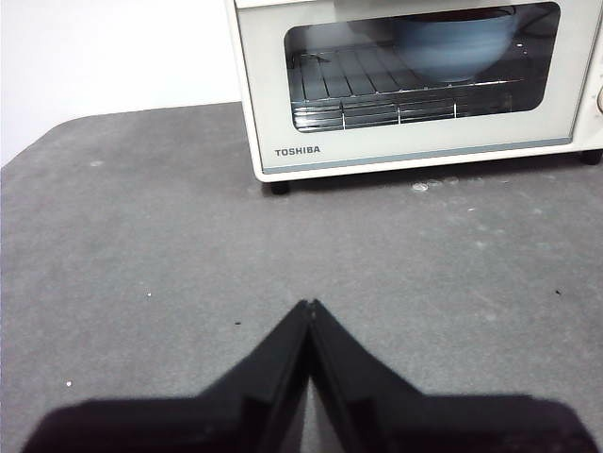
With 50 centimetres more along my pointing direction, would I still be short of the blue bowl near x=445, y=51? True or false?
False
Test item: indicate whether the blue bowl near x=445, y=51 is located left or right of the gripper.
Right
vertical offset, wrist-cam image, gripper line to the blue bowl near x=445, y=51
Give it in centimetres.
Up: 8.4 centimetres
